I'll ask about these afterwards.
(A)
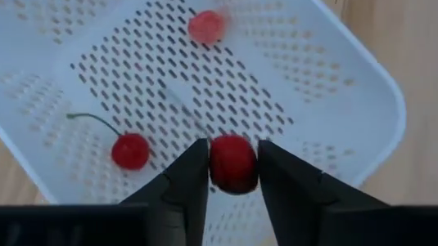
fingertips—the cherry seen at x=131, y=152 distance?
9.5 cm
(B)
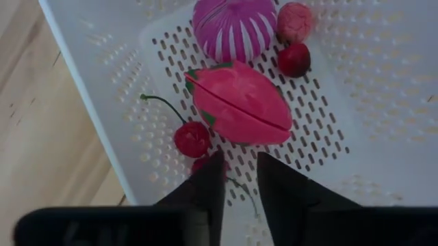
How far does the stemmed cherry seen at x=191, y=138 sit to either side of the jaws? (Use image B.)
3.0 cm to the left
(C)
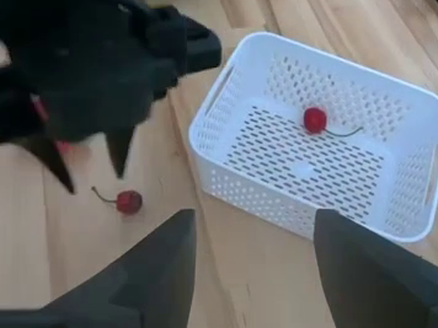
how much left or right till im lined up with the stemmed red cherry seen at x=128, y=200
9.5 cm to the left
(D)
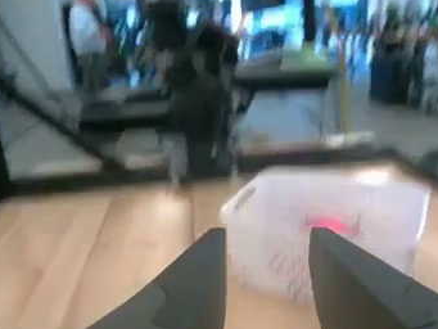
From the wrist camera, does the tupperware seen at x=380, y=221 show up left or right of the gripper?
right
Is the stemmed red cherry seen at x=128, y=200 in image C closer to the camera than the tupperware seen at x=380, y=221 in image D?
yes
